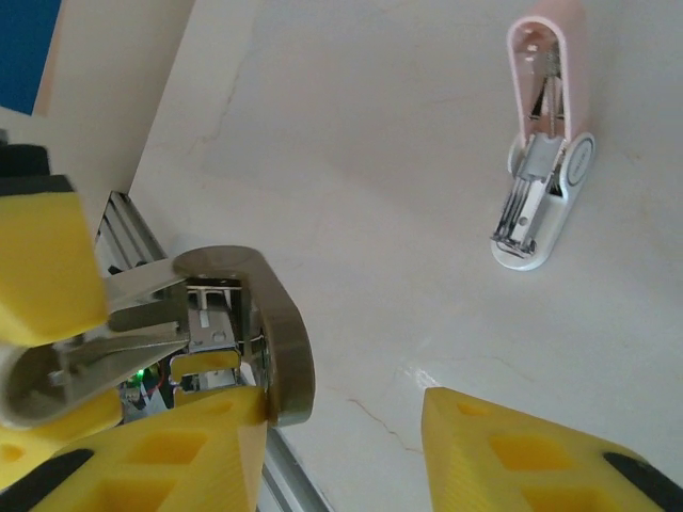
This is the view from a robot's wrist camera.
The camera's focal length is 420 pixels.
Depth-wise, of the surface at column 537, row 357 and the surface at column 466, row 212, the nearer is the surface at column 537, row 357.
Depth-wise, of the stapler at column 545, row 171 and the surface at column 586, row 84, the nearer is the surface at column 586, row 84.
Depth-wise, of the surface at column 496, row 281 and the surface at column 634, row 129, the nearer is the surface at column 634, row 129.
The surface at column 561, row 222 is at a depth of 19.1 centimeters.
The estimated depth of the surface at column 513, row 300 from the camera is 20.3 centimeters.
